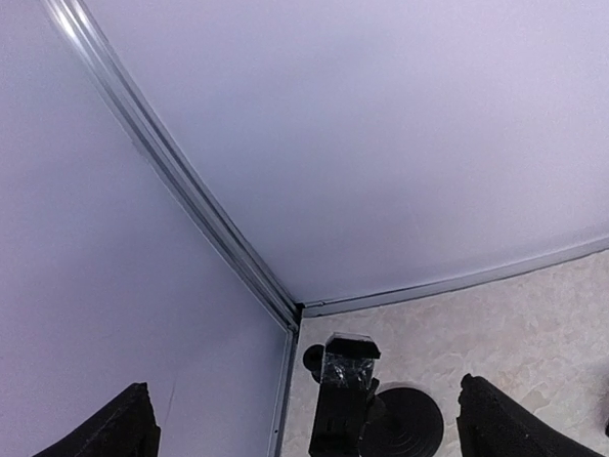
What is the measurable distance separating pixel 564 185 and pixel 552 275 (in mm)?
132

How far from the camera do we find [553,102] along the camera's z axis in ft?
1.060

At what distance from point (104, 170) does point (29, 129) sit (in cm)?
10.0

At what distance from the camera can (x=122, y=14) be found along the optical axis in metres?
0.313

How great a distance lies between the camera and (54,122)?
0.289m

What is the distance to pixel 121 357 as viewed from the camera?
1.006ft

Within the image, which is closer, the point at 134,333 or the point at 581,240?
the point at 134,333

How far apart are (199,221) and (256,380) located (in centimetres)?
24.2

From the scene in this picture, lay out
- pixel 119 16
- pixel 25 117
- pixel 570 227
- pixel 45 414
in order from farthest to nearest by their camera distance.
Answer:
pixel 570 227, pixel 119 16, pixel 25 117, pixel 45 414

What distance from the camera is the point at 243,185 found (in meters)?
0.463

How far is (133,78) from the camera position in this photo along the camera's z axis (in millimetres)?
368

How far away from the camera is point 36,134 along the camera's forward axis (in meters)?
0.266

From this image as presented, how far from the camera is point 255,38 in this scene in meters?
0.328

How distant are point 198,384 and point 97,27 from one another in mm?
434

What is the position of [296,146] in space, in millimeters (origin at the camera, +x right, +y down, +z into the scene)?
(-9, -95, 413)

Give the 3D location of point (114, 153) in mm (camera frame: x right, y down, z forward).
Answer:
(-213, -84, 362)

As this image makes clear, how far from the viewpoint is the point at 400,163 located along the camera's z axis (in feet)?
1.344

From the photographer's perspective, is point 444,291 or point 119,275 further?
point 444,291

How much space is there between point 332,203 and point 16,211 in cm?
36.0

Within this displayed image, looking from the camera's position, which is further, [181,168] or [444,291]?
[444,291]

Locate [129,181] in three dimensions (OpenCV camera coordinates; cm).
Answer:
(-20.0, -5.3, 37.9)

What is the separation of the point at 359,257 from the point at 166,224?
276 millimetres

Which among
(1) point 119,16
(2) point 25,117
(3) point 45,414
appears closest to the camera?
(3) point 45,414
